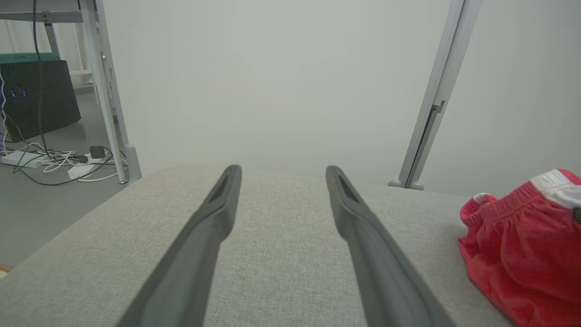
In this picture, how far from the camera is the point at (56,199)? Use a full sentence.
=> The depth of the point at (56,199) is 95.8 centimeters.
The point at (396,177) is how far from the camera? Use a full sentence.
=> The image puts the point at (396,177) at a depth of 75.1 centimeters.
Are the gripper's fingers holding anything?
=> No, there is nothing between the gripper's fingers.
The point at (343,274) is how far from the garment at (522,245)? Use a full sentence.
=> Measured in 3D, the distance from the garment at (522,245) to the point at (343,274) is 17.6 centimeters.
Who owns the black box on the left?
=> I can't tell from the photo who owns it.
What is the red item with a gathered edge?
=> A piece of clothing
